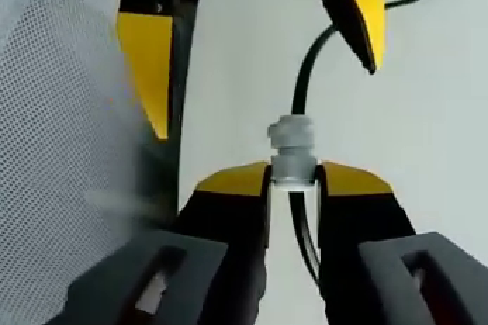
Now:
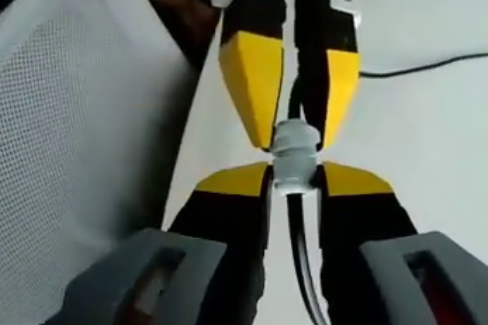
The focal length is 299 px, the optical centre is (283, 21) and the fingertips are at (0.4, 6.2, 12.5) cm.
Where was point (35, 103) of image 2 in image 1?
[33, 96]
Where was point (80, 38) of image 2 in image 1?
[58, 26]
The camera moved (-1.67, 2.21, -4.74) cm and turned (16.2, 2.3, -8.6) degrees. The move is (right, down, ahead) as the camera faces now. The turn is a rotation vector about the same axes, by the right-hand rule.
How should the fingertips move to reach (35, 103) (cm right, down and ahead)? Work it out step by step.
Match in image 1: (33, 96)
Lens distortion: too large to triangulate
Estimated depth ≈ 18.3 cm
Right of the camera ≈ -21.3 cm
Down from the camera ≈ 7.1 cm
From the fingertips = (right, down, depth) - fingertips = (-21.3, 7.1, 18.3) - (0.4, 6.2, 12.5) = (-21.7, 0.9, 5.8) cm
Would closing now pinch that exact spot? no
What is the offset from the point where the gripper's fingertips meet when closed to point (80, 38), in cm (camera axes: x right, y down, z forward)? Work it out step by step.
Match in image 1: (58, 26)
Lens distortion: too large to triangulate
Estimated depth ≈ 24.1 cm
Right of the camera ≈ -19.7 cm
Down from the camera ≈ 1.7 cm
From the fingertips = (right, down, depth) - fingertips = (-19.7, 1.7, 24.1) - (0.4, 6.2, 12.5) = (-20.1, -4.5, 11.6) cm
Would closing now pinch that exact spot? no
